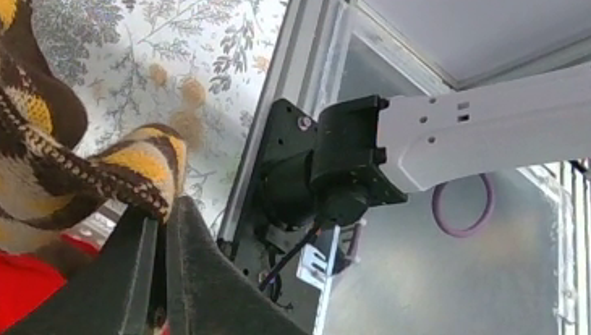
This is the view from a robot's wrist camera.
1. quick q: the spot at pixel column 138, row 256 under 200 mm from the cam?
Yes.
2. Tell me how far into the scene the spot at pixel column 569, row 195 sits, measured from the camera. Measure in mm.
1090 mm.
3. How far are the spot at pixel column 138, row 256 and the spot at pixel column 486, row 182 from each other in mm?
890 mm.
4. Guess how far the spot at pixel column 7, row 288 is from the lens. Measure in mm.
398 mm.
